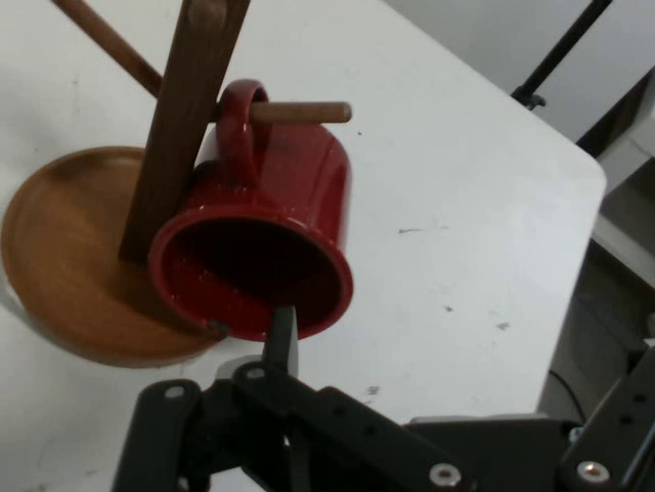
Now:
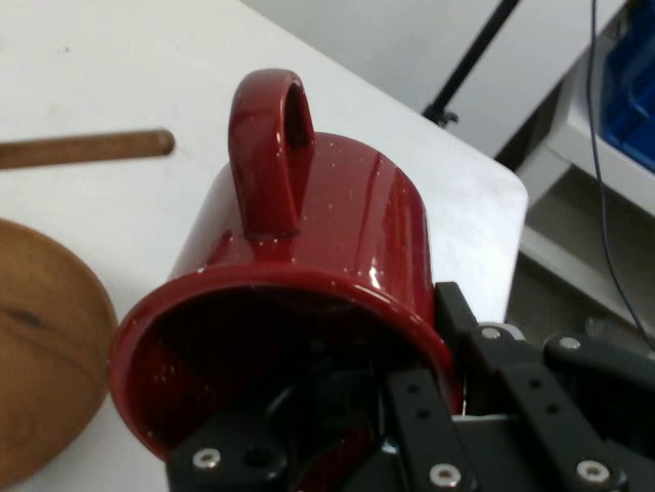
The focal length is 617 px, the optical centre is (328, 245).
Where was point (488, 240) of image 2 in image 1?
[564, 217]
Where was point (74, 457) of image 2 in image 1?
[229, 342]
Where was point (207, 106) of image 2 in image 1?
[328, 78]
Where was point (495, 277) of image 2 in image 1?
[567, 250]
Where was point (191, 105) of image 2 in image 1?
[315, 77]
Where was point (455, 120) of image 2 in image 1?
[543, 104]
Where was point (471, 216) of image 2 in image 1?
[550, 195]
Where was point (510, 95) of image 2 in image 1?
[598, 85]
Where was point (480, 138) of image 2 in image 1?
[563, 124]
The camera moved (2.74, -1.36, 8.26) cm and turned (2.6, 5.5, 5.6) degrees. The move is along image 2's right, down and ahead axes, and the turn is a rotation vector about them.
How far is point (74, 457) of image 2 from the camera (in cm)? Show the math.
Match in image 1: (229, 342)
Lens distortion: small
With the camera's turn undone = (229, 342) rotated by (-2.6, -5.5, -5.6) degrees = (178, 386)
Parallax in x = 178 - 74 = 104 px
Pixels from centre = 178 - 328 = -150 px
Depth = (focal length * move right - pixels from centre * move ahead) / parallax = (617 * 2.74 - (-150) * 8.26) / 104 = (1690.58 - (-1239)) / 104 = 2929.58 / 104 = 28.2 cm
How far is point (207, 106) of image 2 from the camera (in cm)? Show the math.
Match in image 1: (328, 78)
Lens distortion: small
With the camera's turn undone = (328, 78) rotated by (-2.6, -5.5, -5.6) degrees = (254, 110)
Parallax in x = 254 - 207 = 47 px
Pixels from centre = 254 - 328 = -74 px
Depth = (focal length * move right - pixels from centre * move ahead) / parallax = (617 * 2.74 - (-74) * 8.26) / 47 = (1690.58 - (-611.24)) / 47 = 2301.82 / 47 = 49.0 cm
